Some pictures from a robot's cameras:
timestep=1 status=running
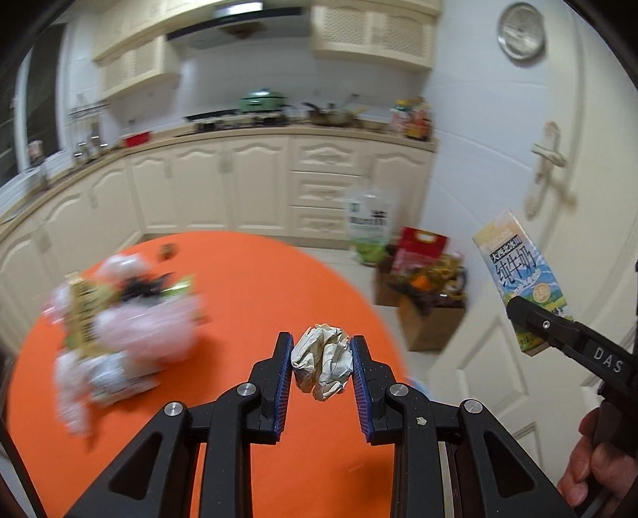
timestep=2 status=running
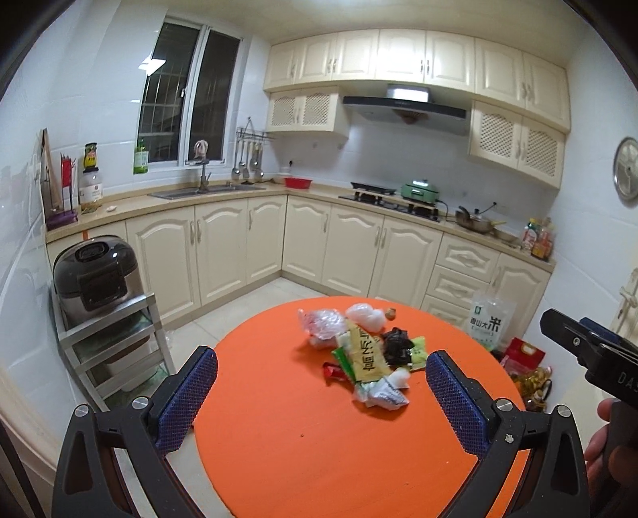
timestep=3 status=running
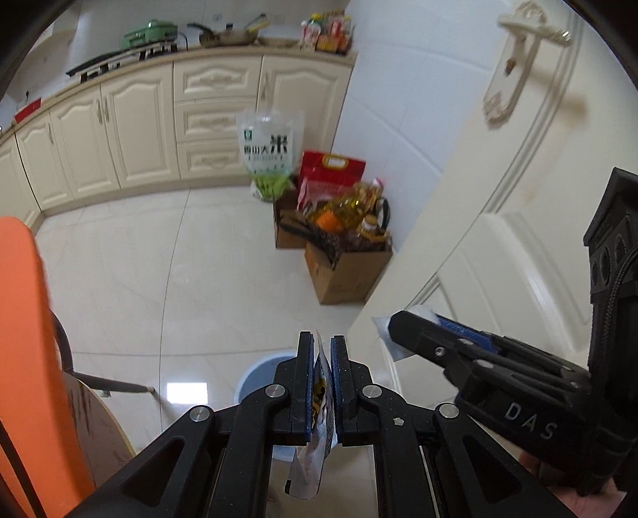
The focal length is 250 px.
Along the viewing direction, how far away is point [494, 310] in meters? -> Close to 0.29 m.
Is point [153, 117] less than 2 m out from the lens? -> yes
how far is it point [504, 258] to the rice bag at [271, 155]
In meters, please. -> The distance is about 1.08 m.
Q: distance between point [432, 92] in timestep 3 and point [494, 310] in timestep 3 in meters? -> Close to 0.57 m.
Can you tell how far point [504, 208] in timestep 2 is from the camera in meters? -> 1.67 m.
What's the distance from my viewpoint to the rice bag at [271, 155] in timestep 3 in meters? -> I'd say 1.12 m.
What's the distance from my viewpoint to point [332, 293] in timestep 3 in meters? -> The camera is 0.93 m from point [332, 293] in timestep 3.
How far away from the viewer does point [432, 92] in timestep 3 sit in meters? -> The camera is 0.52 m from point [432, 92] in timestep 3.
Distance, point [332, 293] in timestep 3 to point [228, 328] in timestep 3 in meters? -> Straight line: 0.40 m.
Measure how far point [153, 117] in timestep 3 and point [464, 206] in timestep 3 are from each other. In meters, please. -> Roughly 1.28 m.
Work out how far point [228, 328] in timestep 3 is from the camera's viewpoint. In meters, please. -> The camera is 0.82 m from point [228, 328] in timestep 3.
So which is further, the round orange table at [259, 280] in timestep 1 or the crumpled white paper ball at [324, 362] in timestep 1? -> The round orange table is deeper.
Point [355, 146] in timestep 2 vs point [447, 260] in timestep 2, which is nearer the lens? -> point [447, 260] in timestep 2
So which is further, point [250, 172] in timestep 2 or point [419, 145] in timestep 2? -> The more distant is point [250, 172] in timestep 2.
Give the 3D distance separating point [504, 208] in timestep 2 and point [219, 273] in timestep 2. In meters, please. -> Around 2.27 m, point to point.
